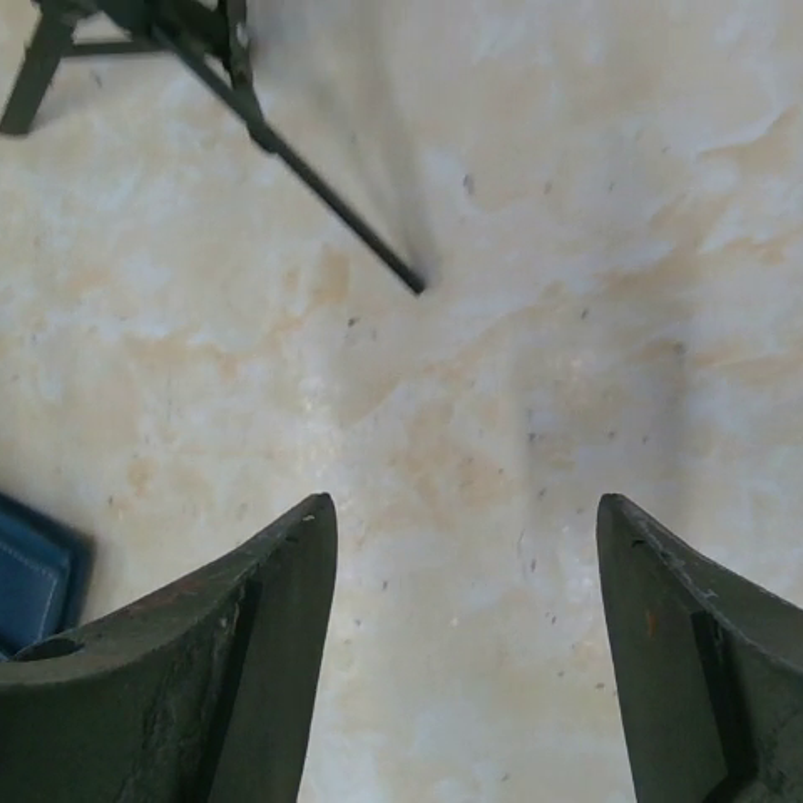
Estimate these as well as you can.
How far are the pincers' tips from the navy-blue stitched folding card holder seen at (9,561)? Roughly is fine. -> 23 centimetres
